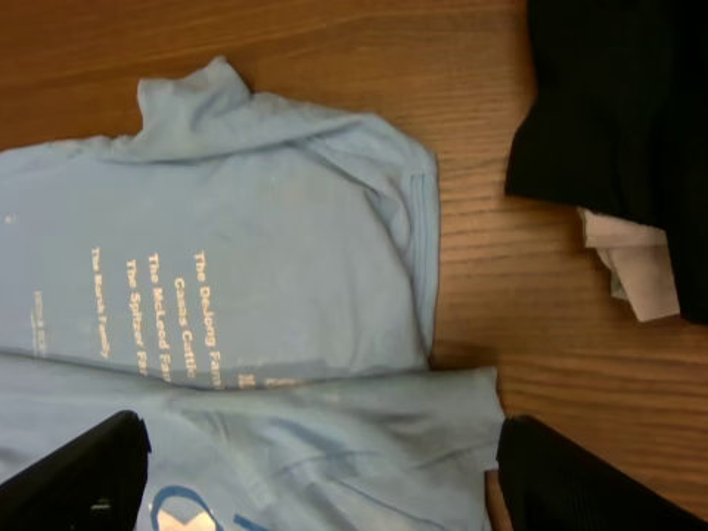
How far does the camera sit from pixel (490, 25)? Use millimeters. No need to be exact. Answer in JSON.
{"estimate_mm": 306}
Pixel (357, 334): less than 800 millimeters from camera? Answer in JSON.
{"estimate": true}
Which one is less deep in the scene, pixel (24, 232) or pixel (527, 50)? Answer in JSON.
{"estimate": "pixel (527, 50)"}
